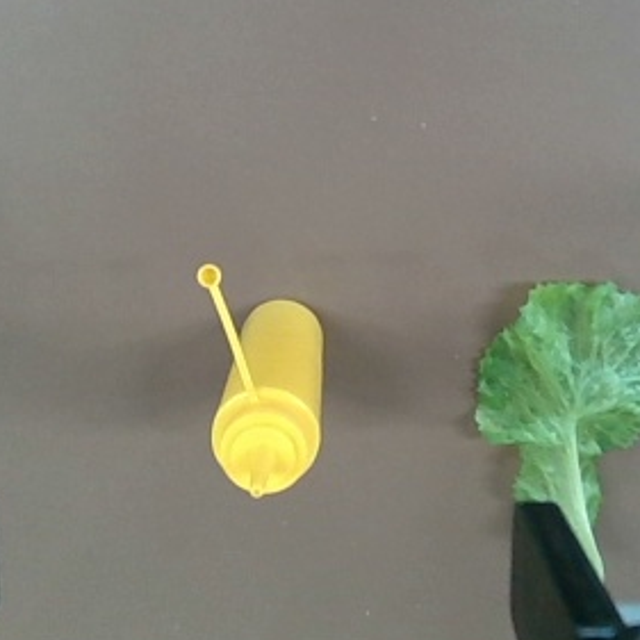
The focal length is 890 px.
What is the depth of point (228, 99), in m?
0.498
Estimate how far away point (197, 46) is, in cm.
49.3
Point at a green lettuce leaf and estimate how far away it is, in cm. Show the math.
Location: (575, 379)
Endpoints: (479, 376), (635, 441)
Span in pixels = √((635 − 479)² + (441 − 376)²) = 169 px
Real span ≈ 9.9 cm
Depth = focal length × real span ÷ span in pixels = 890 × 9.9 ÷ 169 = 52.1 cm
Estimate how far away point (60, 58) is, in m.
0.496
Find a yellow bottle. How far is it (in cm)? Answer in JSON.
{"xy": [265, 424], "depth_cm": 37.2}
